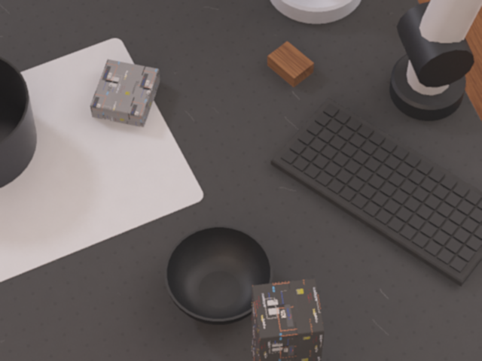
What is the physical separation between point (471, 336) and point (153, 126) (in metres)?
0.513

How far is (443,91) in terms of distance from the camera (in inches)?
70.98

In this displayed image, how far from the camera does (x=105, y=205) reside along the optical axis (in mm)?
1751

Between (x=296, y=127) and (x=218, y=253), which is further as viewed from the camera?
(x=296, y=127)

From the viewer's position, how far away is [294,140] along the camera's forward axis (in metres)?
1.788

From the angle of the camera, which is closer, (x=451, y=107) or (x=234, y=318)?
(x=234, y=318)

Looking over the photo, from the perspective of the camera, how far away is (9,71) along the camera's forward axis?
5.811 feet

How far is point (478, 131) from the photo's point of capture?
181.0 cm

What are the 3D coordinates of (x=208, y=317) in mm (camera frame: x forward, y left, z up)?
(1651, 41, -170)

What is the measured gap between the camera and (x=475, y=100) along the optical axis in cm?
292.9

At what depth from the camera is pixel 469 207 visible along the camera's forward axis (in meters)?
1.727

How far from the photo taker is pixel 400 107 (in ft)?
5.965

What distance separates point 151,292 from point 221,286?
0.295 feet

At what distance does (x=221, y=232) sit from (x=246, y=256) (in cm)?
4.5

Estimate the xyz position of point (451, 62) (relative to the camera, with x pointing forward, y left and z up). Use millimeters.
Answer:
(1721, -272, 153)

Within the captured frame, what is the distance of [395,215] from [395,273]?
0.078 metres

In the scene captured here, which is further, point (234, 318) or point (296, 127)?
point (296, 127)
